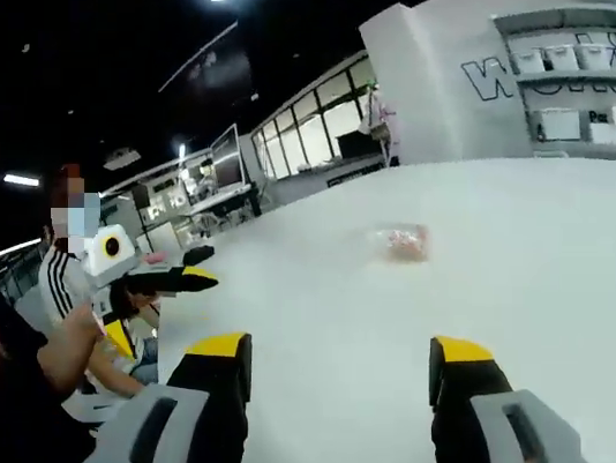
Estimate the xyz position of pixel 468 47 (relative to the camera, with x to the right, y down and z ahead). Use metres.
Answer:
(1.376, -1.640, 1.335)

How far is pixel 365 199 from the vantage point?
2.288 feet

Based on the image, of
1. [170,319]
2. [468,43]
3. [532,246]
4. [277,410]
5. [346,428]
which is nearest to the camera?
[346,428]

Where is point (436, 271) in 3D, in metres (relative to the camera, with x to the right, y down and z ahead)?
(0.142, 0.046, 0.242)

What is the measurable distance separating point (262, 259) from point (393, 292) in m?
0.30

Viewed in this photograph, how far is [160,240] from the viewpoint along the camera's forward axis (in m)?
3.33

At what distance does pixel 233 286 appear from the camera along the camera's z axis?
0.39 meters

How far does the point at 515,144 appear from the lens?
143.1cm

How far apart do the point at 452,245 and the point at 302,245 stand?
11.25 inches

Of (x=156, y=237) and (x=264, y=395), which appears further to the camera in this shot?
(x=156, y=237)

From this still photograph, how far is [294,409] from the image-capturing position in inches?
5.56

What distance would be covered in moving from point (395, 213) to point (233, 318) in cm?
36.9

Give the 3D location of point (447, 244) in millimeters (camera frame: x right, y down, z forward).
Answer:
(185, 18, 289)

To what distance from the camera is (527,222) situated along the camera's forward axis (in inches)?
9.48

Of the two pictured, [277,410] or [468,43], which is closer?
[277,410]

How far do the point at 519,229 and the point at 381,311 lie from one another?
229mm

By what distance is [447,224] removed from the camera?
34.2 centimetres

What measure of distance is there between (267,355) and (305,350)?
0.126 ft

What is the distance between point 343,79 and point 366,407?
444.7 centimetres

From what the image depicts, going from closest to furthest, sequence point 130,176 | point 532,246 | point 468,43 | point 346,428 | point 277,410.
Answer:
point 346,428 → point 277,410 → point 532,246 → point 468,43 → point 130,176

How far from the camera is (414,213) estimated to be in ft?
1.46

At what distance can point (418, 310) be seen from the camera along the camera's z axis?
0.651 ft
